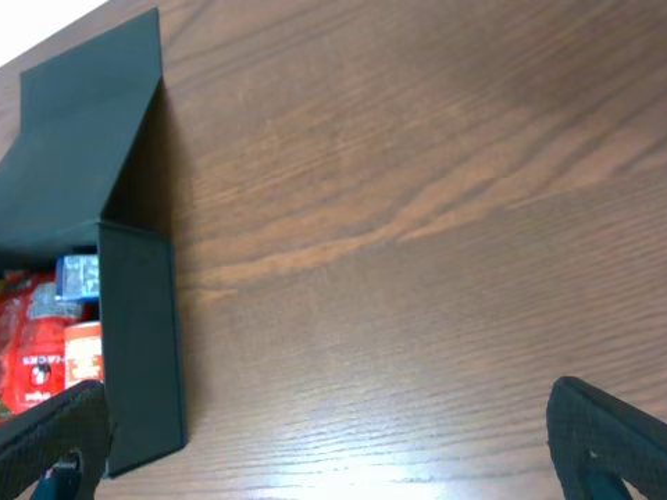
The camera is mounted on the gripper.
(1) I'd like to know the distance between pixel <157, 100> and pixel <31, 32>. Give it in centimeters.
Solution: Around 21.9 centimeters.
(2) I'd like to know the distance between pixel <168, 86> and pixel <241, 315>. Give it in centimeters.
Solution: Around 23.6 centimeters.
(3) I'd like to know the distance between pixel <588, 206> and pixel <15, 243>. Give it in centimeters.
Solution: Around 43.1 centimeters.
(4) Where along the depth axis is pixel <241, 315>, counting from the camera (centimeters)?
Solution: Its depth is about 36.7 centimeters.
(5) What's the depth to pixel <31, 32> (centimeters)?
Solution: Its depth is about 50.5 centimeters.
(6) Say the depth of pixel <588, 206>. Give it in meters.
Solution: It's roughly 0.291 meters from the lens.
